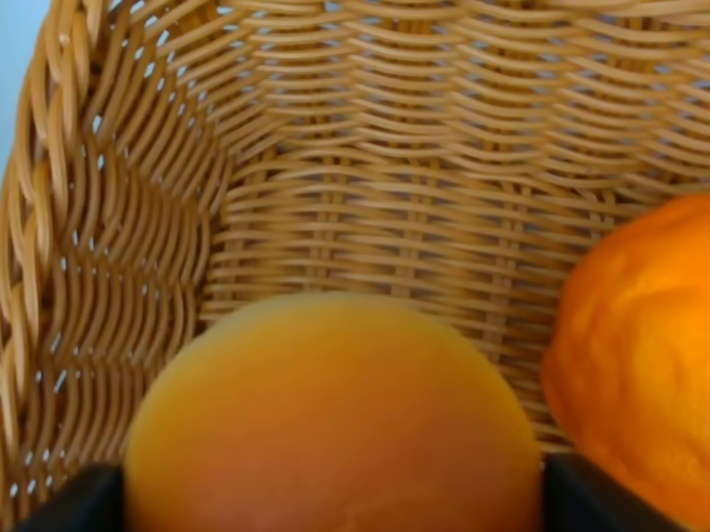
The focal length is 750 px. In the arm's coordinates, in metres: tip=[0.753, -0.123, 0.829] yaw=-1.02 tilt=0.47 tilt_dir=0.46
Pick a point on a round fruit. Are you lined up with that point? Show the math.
Round fruit: at (376, 452)
Spot straight below the gripper: (337, 501)
Offset right in the picture ~ 0.005 m
Offset up in the picture ~ 0.010 m
Picture right, in the arm's axes = (cos(yaw), sin(yaw)) = (cos(-1.02), sin(-1.02)) = (0.523, -0.852)
Picture up, in the arm's axes = (-sin(yaw), cos(yaw)) = (0.852, 0.523)
Move = offset right * picture right + offset up * picture up = 0.005 * (0.523, -0.852) + 0.010 * (0.852, 0.523) = (0.011, 0.001) m
Goal = tip + move = (0.753, -0.123) + (0.011, 0.001) = (0.764, -0.122) m
Length of the move = sqrt(0.011**2 + 0.001**2) = 0.011 m
Lined up (within 0.02 m)? 0.011 < 0.02, so yes
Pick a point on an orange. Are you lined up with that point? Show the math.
Orange: at (625, 373)
Spot straight below the gripper: (337, 501)
Offset right in the picture ~ 0.080 m
Offset up in the picture ~ 0.019 m
Picture right, in the arm's axes = (cos(yaw), sin(yaw)) = (cos(-1.02), sin(-1.02)) = (0.523, -0.852)
Picture up, in the arm's axes = (-sin(yaw), cos(yaw)) = (0.852, 0.523)
Move = offset right * picture right + offset up * picture up = 0.080 * (0.523, -0.852) + 0.019 * (0.852, 0.523) = (0.058, -0.058) m
Goal = tip + move = (0.753, -0.123) + (0.058, -0.058) = (0.811, -0.181) m
Length of the move = sqrt(0.058**2 + (-0.058)**2) = 0.082 m
Lined up (within 0.02 m)? 0.082 >= 0.02, so no
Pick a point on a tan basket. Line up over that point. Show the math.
Tan basket: at (432, 153)
Spot straight below the gripper: (337, 501)
Offset right in the picture ~ 0.044 m
Offset up in the picture ~ 0.090 m
Picture right, in the arm's axes = (cos(yaw), sin(yaw)) = (cos(-1.02), sin(-1.02)) = (0.523, -0.852)
Picture up, in the arm's axes = (-sin(yaw), cos(yaw)) = (0.852, 0.523)
Move = offset right * picture right + offset up * picture up = 0.044 * (0.523, -0.852) + 0.090 * (0.852, 0.523) = (0.100, 0.010) m
Goal = tip + move = (0.753, -0.123) + (0.100, 0.010) = (0.853, -0.113) m
Length of the move = sqrt(0.100**2 + 0.010**2) = 0.100 m
Lined up before moving (within 0.02 m)? 0.100 >= 0.02, so no
